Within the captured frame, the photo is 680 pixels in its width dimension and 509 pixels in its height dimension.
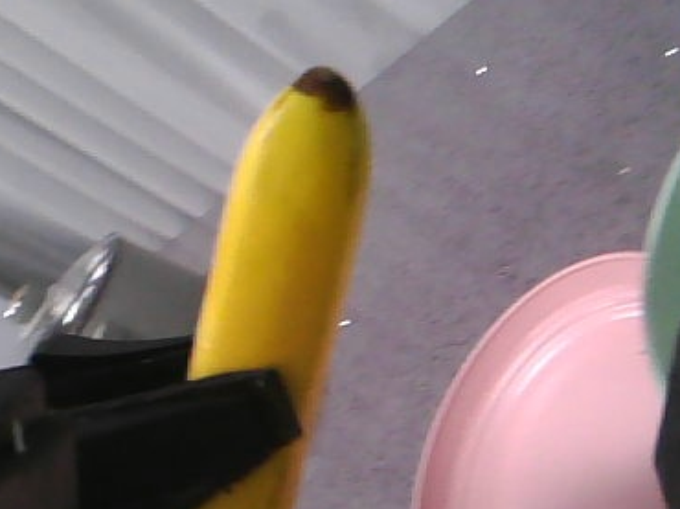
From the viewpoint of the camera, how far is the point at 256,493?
0.790 feet

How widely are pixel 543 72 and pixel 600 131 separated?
12.5 cm

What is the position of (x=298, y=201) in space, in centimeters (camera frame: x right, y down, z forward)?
(-1.1, -1.4, 23.3)

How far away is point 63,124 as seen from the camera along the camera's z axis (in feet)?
4.00

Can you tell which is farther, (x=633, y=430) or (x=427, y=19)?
(x=427, y=19)

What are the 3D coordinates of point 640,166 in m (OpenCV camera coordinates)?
(0.168, -0.049, 0.504)

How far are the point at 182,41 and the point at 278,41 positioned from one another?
119 mm

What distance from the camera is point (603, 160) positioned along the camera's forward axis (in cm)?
53.8

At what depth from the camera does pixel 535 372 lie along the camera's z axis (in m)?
0.48

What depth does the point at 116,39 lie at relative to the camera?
3.459 ft

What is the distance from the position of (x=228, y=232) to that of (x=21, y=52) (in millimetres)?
971

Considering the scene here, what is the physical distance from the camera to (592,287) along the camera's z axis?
1.477ft

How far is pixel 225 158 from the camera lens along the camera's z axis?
3.926ft

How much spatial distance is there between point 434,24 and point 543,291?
510 mm

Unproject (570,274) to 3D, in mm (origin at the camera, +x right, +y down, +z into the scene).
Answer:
(116, 10, 459)

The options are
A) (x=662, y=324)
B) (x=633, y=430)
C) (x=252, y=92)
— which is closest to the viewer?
(x=662, y=324)

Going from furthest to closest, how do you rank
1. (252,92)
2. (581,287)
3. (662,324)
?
(252,92) > (581,287) > (662,324)

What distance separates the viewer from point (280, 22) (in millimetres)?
971

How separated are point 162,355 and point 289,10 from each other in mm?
708

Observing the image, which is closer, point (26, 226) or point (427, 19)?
point (427, 19)

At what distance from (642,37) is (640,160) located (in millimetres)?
112

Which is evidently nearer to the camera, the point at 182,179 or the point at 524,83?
the point at 524,83

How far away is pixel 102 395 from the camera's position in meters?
0.29
